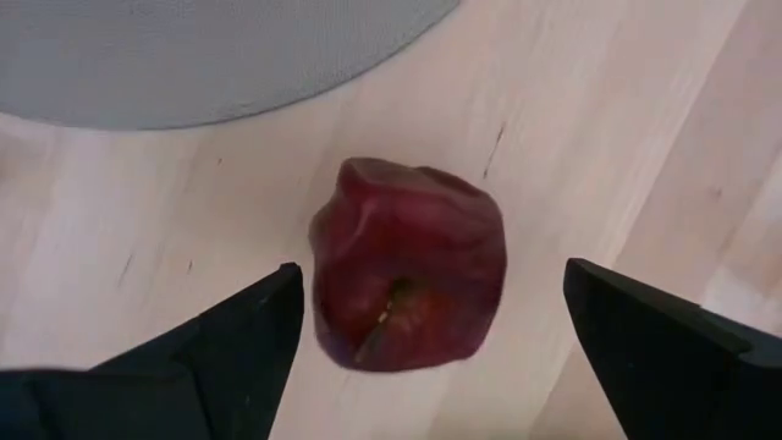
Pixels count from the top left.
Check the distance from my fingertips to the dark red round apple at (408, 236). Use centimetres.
1.8
